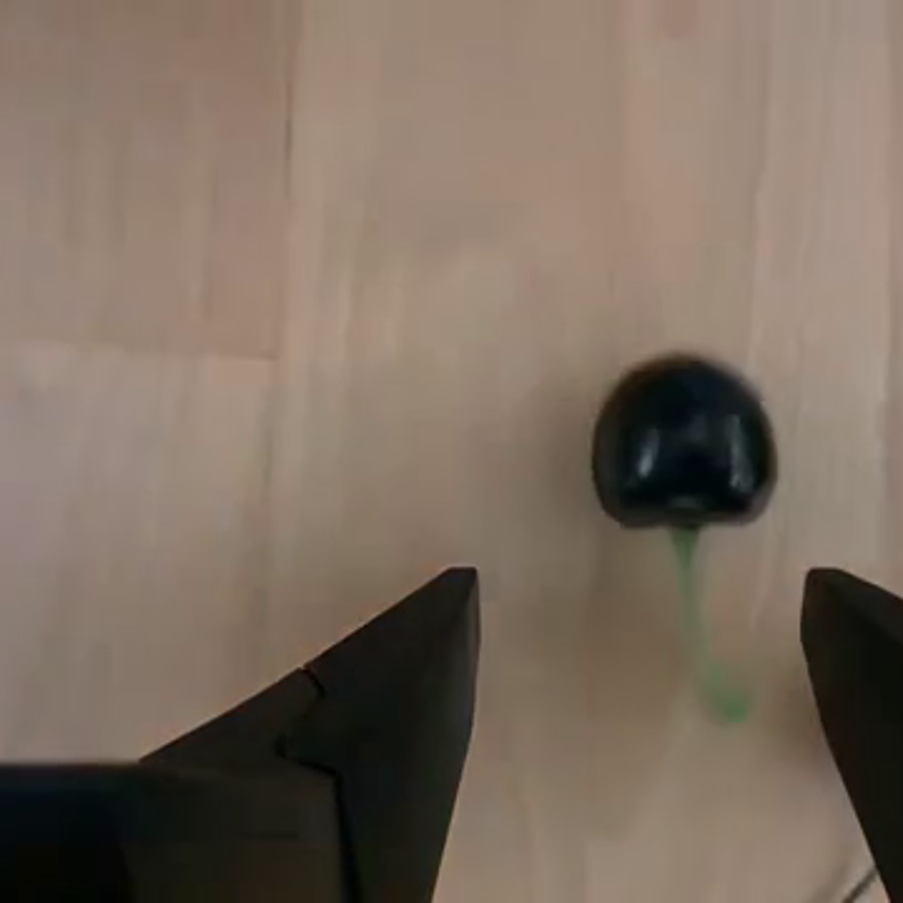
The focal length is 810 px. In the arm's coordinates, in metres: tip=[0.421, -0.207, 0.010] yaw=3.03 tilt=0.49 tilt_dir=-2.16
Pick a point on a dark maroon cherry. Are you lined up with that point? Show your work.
Dark maroon cherry: pixel (683, 445)
Going straight down, the gripper lands at: (596, 594)
Error right in the image ≈ 0.008 m
Error up in the image ≈ 0.021 m
Image right, in the arm's axes = (cos(yaw), sin(yaw)) = (cos(3.03), sin(3.03)) = (-0.994, 0.111)
Image up, in the arm's axes = (-sin(yaw), cos(yaw)) = (-0.111, -0.994)
Move = error right × image right + error up × image up = 0.008 × (-0.994, 0.111) + 0.021 × (-0.111, -0.994) = (-0.010, -0.020) m
Goal = tip + move = (0.421, -0.207) + (-0.010, -0.020) = (0.411, -0.227) m
Length of the move = √((-0.010)² + (-0.020)²) = 0.022 m
Lined up (within 0.02 m)? 0.022 ≥ 0.02, so no
